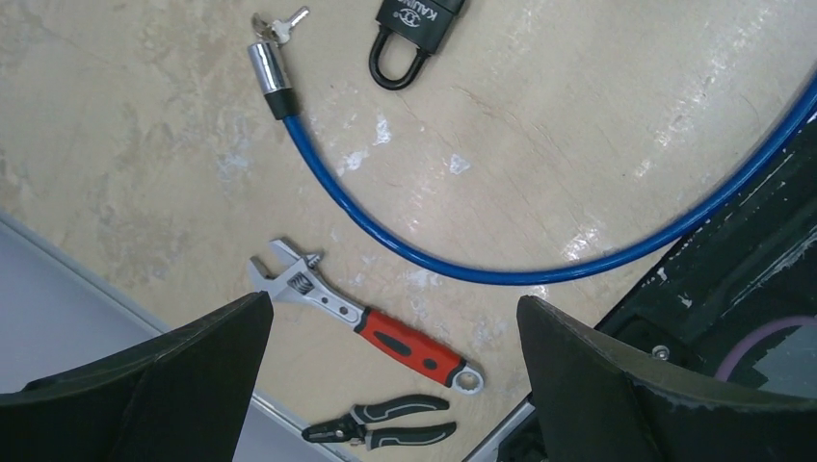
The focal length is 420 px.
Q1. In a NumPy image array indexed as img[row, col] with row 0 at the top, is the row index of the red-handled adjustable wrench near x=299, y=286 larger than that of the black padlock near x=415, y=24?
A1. Yes

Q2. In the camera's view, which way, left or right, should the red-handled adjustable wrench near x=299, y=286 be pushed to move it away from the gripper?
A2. Left

